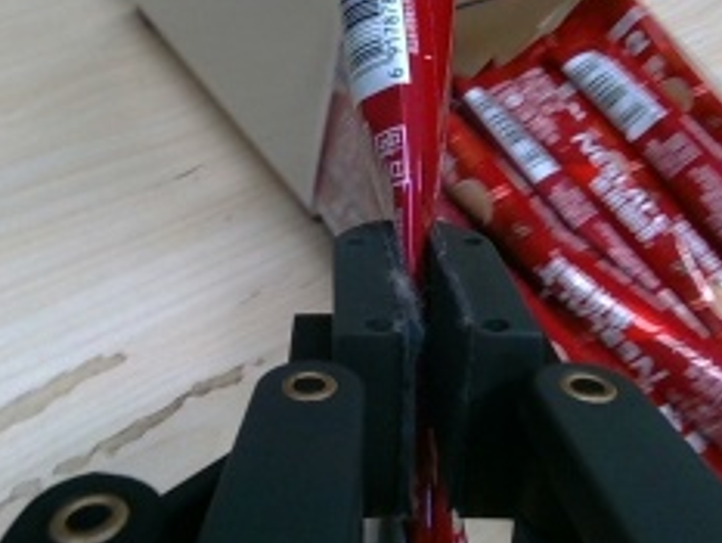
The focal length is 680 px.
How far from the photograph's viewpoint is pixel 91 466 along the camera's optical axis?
0.193 metres

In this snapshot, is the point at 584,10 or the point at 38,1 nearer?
the point at 584,10

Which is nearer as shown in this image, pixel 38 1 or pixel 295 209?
pixel 295 209

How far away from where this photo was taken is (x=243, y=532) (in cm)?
5.3

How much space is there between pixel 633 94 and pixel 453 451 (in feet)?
0.560

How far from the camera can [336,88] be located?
0.183 metres

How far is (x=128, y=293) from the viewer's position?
224 mm

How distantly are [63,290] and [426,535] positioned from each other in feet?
0.560

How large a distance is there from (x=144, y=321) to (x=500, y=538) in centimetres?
12.9

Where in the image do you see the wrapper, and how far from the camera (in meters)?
(395, 48), 0.095 meters

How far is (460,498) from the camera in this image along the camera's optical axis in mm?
83

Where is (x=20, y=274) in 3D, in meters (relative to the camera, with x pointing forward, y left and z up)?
(0.221, 0.113, -0.001)

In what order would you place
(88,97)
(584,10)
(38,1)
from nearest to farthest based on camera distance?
(584,10)
(88,97)
(38,1)

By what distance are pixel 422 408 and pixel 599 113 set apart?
163 millimetres

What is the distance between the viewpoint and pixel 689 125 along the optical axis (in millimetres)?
210

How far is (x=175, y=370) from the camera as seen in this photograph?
21.2 cm

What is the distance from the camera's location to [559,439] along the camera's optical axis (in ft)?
0.215

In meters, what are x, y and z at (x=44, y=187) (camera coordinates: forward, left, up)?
(0.240, 0.115, 0.031)
